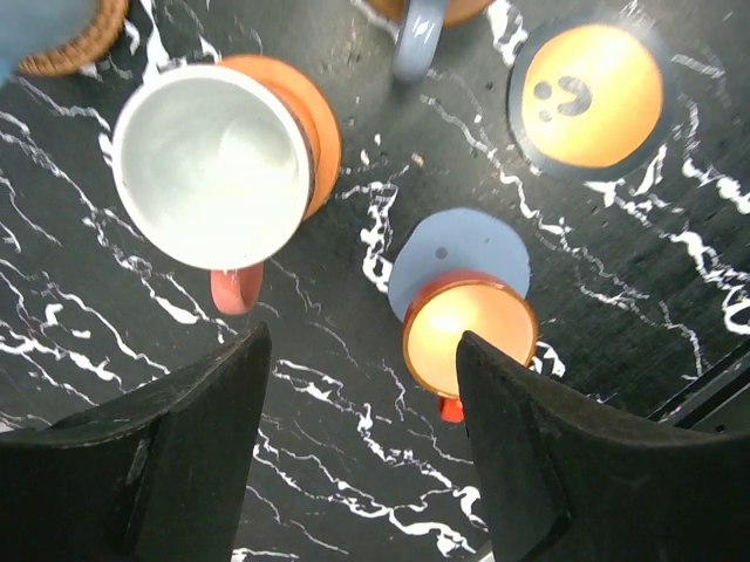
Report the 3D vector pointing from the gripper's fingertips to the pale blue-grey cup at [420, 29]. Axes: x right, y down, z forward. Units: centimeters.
(2.0, -10.7, 0.9)
